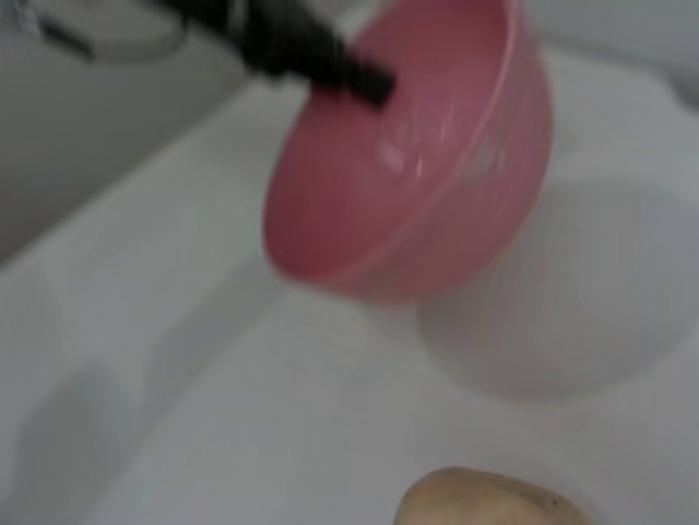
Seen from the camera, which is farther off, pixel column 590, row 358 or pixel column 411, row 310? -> pixel column 411, row 310
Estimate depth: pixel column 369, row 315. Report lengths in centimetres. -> 42.4
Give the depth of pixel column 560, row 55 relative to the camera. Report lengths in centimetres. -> 52.6
